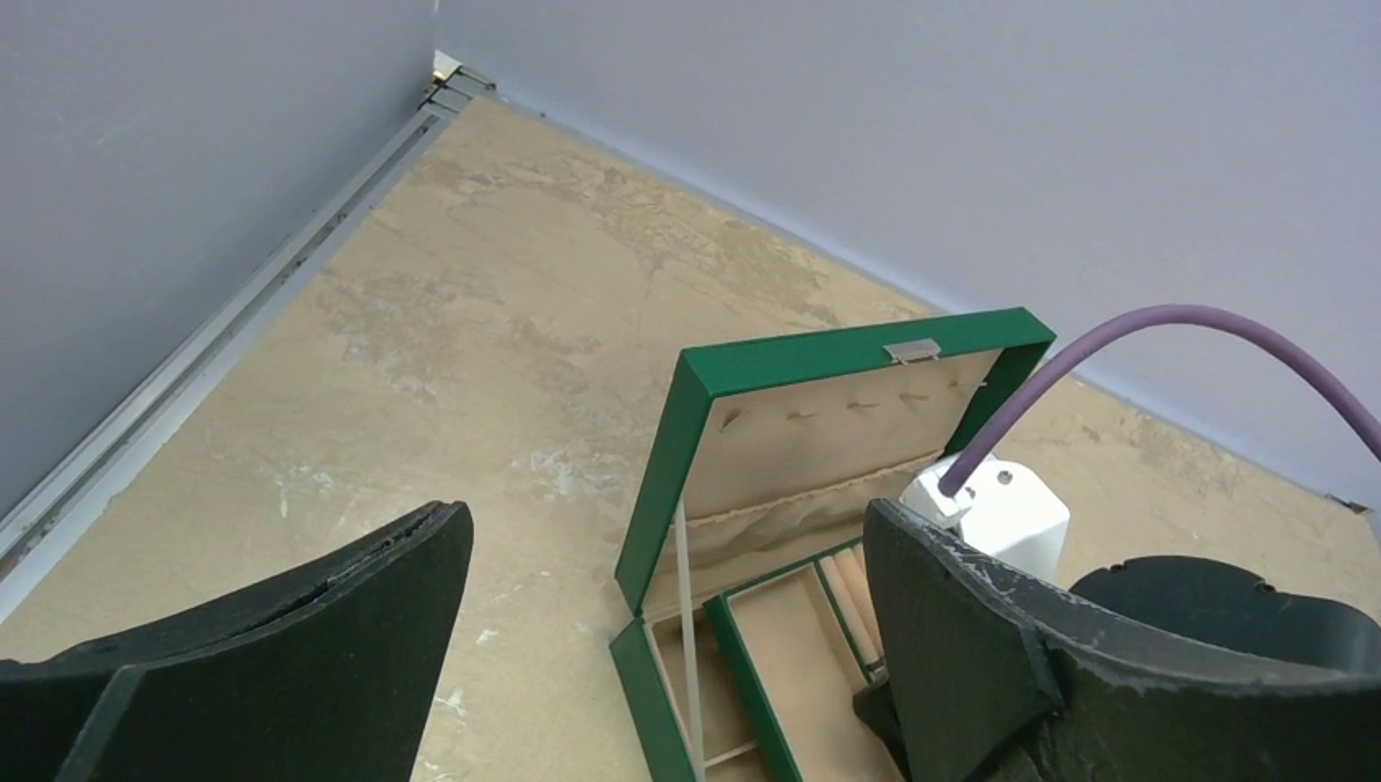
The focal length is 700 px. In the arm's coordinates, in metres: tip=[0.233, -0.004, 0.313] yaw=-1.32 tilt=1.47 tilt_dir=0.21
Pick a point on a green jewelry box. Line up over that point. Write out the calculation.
Green jewelry box: at (808, 416)
Going straight down, the gripper lands at: (495, 752)
Gap right in the image ≈ 0.114 m
Gap up in the image ≈ 0.136 m
Image right, in the arm's axes = (cos(yaw), sin(yaw)) = (cos(-1.32), sin(-1.32)) = (0.248, -0.969)
Image up, in the arm's axes = (-sin(yaw), cos(yaw)) = (0.969, 0.248)
Move = gap right × image right + gap up × image up = 0.114 × (0.248, -0.969) + 0.136 × (0.969, 0.248) = (0.160, -0.077) m
Target = tip + move = (0.233, -0.004) + (0.160, -0.077) = (0.393, -0.081) m
Distance to move = √(0.160² + (-0.077)²) = 0.178 m
Lined up before moving (within 0.02 m)? 0.178 ≥ 0.02, so no
